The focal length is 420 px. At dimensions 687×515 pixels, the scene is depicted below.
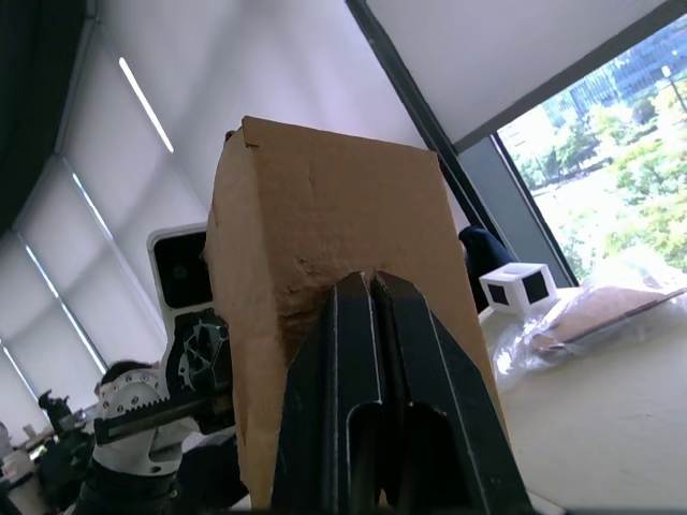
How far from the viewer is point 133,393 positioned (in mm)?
276

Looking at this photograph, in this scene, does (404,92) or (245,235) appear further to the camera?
(404,92)

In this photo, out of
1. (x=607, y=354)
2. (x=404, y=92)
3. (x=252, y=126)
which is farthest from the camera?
(x=404, y=92)

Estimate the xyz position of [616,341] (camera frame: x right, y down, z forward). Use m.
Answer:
(0.293, 0.093, 0.448)

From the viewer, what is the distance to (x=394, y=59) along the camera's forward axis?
3.634ft

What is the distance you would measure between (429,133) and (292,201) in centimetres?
107.6

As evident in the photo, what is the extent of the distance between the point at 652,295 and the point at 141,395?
522 mm

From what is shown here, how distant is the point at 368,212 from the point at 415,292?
36 millimetres

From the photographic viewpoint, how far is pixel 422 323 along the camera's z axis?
7.5cm

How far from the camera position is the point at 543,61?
0.80 metres

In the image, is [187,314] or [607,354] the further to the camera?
[607,354]

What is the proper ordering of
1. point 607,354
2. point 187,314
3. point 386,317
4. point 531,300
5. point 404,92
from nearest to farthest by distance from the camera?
point 386,317 < point 187,314 < point 607,354 < point 531,300 < point 404,92

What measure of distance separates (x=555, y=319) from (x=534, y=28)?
591 millimetres

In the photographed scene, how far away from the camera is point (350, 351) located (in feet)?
0.22

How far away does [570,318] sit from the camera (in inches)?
19.28

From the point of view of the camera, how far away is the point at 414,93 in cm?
110.6

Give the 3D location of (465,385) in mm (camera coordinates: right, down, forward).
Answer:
(19, 20, 64)

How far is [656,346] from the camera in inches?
16.19

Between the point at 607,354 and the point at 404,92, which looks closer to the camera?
the point at 607,354

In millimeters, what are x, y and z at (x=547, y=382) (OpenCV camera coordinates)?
(230, 144, 471)

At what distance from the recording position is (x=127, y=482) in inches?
11.03

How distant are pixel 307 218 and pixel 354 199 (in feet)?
0.06

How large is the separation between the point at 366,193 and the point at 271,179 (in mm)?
29
